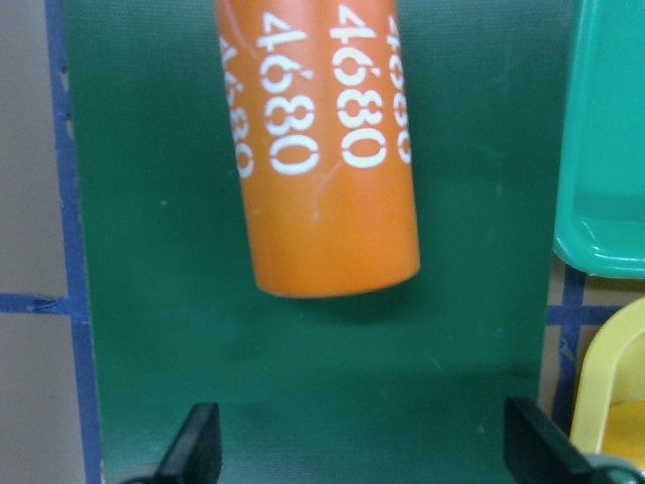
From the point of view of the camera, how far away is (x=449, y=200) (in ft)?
0.478

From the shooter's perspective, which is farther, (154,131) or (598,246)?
(598,246)

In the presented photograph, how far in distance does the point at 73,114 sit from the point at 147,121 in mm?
22

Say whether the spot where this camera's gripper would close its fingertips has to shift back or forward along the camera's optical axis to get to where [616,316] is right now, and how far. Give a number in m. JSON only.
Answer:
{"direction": "forward", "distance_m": 0.033}

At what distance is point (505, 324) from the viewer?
152 mm

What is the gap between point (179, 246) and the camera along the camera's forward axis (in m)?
0.148

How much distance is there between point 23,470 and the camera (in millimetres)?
242

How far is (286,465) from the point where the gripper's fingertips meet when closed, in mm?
32

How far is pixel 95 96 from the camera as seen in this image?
0.458 ft

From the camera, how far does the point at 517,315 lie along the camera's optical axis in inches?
5.96

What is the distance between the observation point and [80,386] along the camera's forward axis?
0.234 meters

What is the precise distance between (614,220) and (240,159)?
0.182 metres

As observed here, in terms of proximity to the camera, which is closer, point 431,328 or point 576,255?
point 431,328

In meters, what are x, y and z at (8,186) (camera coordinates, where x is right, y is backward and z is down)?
(-0.146, -0.216, -0.026)

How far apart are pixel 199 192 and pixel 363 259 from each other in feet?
0.203

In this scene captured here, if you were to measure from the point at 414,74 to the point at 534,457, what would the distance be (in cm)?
11.2

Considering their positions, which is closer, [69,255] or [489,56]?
[489,56]

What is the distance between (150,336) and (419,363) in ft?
0.292

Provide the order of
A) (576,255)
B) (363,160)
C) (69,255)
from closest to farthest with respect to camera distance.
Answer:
(363,160) < (576,255) < (69,255)

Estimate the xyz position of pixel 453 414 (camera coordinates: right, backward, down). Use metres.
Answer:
(0.043, -0.158, 0.058)

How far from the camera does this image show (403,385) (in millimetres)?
157

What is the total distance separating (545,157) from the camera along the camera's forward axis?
0.143 metres

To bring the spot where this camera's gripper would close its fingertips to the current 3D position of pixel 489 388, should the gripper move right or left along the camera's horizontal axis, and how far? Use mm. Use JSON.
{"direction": "right", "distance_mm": 43}

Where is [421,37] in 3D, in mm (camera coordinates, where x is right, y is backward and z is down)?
(29, -138, -60)

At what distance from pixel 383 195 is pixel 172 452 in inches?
3.23

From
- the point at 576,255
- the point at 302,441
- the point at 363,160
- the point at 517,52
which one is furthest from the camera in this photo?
the point at 576,255

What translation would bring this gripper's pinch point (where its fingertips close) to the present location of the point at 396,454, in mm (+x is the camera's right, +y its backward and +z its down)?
(13, -1, 15)
